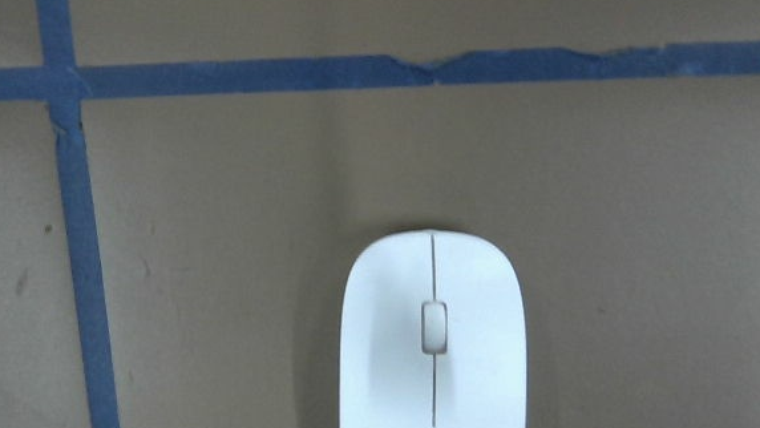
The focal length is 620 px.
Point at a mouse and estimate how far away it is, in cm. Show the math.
Location: (432, 327)
Endpoints: (339, 392), (525, 392)
Size in the image = 525 − 339 = 186 px
Real size ≈ 5.9 cm
Distance from the camera = focal length × real size ÷ size in the image = 620 × 5.9 ÷ 186 = 19.7 cm
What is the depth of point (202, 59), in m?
0.192
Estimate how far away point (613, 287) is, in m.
0.206
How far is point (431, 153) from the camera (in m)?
0.198
